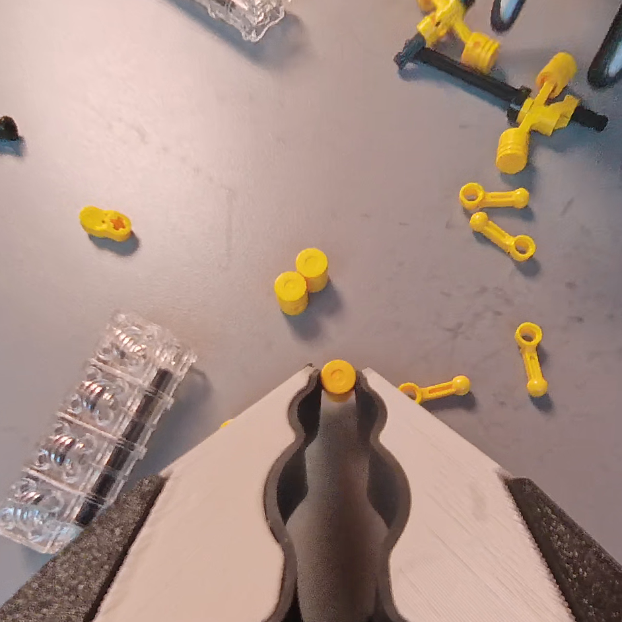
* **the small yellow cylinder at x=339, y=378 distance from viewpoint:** 6 inches
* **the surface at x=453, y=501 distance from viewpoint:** 3 inches
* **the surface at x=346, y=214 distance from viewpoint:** 7 inches
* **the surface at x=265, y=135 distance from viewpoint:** 8 inches
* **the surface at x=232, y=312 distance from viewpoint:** 7 inches
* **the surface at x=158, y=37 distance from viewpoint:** 9 inches
